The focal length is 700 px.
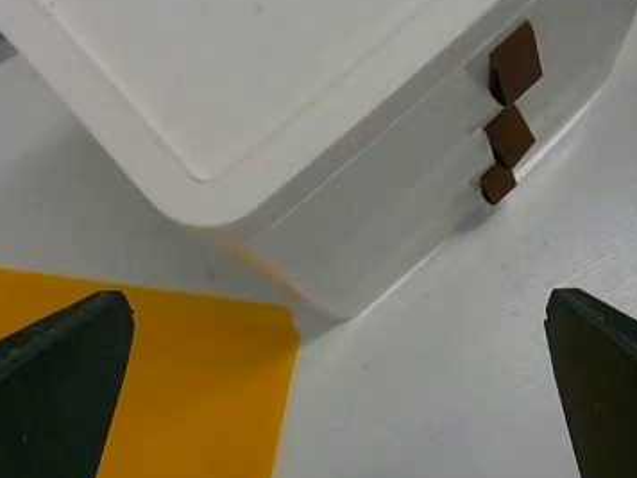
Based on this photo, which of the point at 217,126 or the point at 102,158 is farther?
the point at 102,158

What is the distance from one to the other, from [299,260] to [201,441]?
21.4 centimetres

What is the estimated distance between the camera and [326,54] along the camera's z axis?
9.16 inches

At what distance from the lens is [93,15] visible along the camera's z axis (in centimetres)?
25.4

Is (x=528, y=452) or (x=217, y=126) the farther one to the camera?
(x=528, y=452)

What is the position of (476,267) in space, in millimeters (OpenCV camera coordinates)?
(102, 18, 444)

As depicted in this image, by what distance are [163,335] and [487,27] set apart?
32.1 cm

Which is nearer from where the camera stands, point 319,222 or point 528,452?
point 319,222

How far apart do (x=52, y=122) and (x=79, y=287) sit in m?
0.130

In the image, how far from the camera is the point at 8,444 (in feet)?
0.340

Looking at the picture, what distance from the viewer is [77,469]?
127 millimetres

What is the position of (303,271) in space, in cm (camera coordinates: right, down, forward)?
(-0.6, 1.4, 30.0)

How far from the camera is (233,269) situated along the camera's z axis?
0.475 metres

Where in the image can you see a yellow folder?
[188,432]

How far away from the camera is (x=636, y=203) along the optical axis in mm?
434

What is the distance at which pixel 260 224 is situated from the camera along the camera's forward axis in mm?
227

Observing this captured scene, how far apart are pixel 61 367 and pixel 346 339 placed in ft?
1.106

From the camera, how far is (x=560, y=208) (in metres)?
0.443
